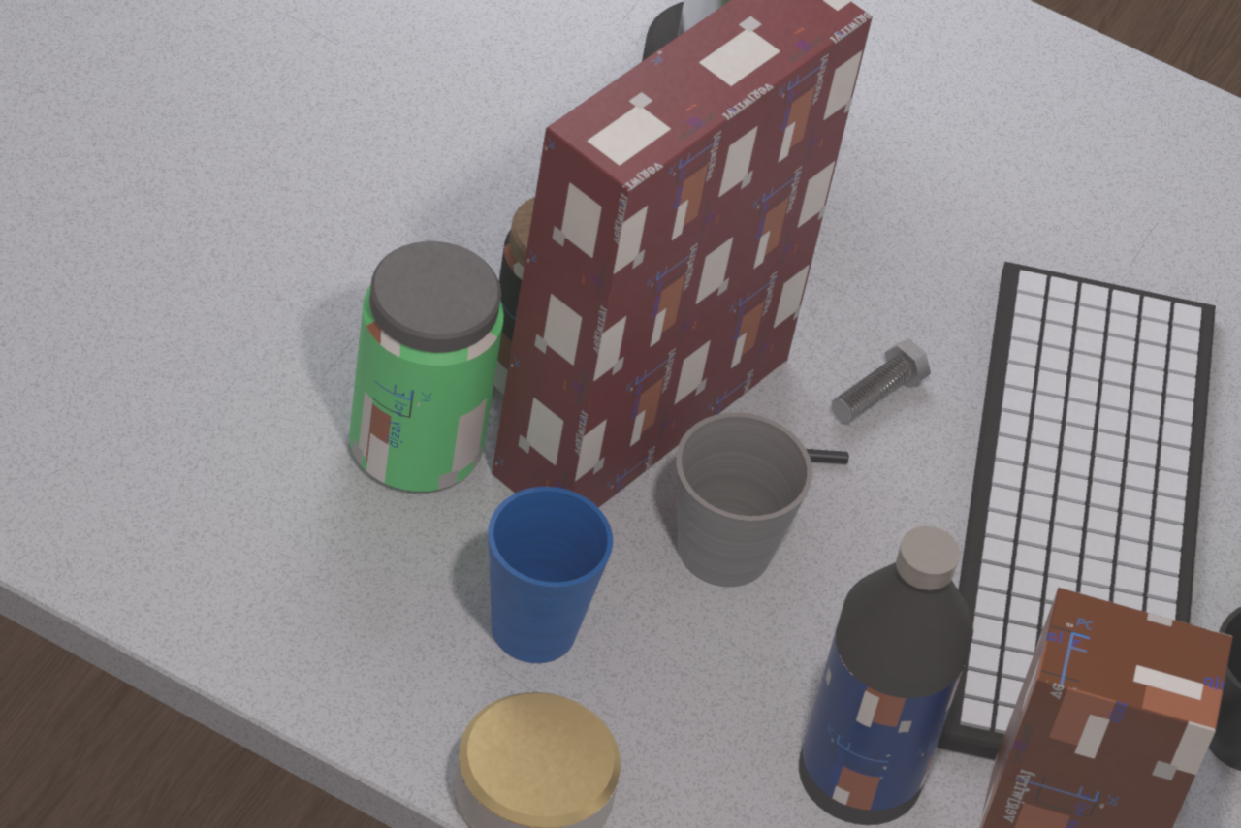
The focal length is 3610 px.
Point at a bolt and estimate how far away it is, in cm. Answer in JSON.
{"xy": [883, 379], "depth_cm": 209.9}
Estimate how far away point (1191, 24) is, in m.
3.737
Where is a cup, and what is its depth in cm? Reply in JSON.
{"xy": [737, 494], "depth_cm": 203.0}
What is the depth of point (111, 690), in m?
3.043
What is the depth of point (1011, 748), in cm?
183.9
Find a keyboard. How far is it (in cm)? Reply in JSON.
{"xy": [1077, 473], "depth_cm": 207.3}
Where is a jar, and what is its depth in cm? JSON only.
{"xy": [426, 366], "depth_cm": 193.6}
